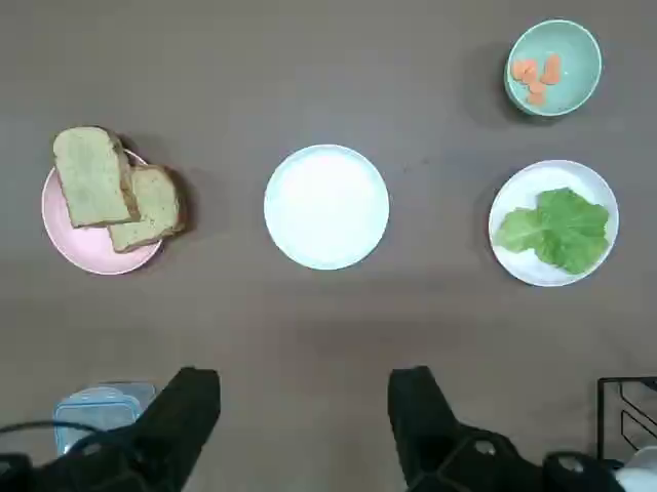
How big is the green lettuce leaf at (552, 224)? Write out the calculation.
Actual size: about 14.6 cm
Edge pixels: (514, 210), (608, 245)
Size in the image = sqrt((608 - 514)^2 + (245 - 210)^2) = 100 px
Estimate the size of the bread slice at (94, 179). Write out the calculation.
Actual size: about 14.2 cm
Edge pixels: (84, 127), (104, 226)
Size in the image = sqrt((104 - 84)^2 + (226 - 127)^2) = 101 px
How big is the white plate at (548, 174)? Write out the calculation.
Actual size: about 18.4 cm
Edge pixels: (489, 223), (618, 223)
Size in the image = 618 - 489 = 129 px
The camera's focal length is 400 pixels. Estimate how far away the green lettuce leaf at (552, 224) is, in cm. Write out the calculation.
Distance from the camera = focal length * actual size / size in the image = 400 * 14.6 / 100 = 58.4 cm
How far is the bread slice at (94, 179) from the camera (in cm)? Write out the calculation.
Distance from the camera = focal length * actual size / size in the image = 400 * 14.2 / 101 = 56.2 cm
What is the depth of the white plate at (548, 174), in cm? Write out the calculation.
Distance from the camera = focal length * actual size / size in the image = 400 * 18.4 / 129 = 57.1 cm
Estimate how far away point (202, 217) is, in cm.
62.0
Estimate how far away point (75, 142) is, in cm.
56.6
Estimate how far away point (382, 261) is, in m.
0.61
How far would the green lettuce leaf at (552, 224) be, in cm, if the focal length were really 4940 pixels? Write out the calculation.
Distance from the camera = focal length * actual size / size in the image = 4940 * 14.6 / 100 = 721.2 cm
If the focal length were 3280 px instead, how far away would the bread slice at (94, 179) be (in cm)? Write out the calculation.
Distance from the camera = focal length * actual size / size in the image = 3280 * 14.2 / 101 = 461.1 cm
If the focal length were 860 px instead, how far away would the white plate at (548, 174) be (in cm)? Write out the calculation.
Distance from the camera = focal length * actual size / size in the image = 860 * 18.4 / 129 = 122.7 cm
